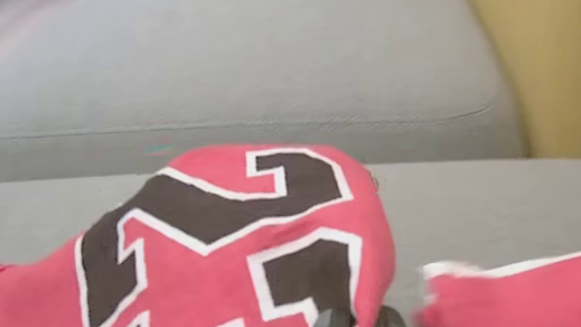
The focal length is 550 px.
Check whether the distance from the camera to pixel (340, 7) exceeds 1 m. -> No
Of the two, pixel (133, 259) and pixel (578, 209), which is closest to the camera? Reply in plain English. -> That's pixel (133, 259).
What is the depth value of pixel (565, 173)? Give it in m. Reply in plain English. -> Somewhere near 0.331 m.
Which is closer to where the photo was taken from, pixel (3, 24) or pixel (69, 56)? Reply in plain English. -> Pixel (69, 56), by the look of it.
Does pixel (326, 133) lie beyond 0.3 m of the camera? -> Yes
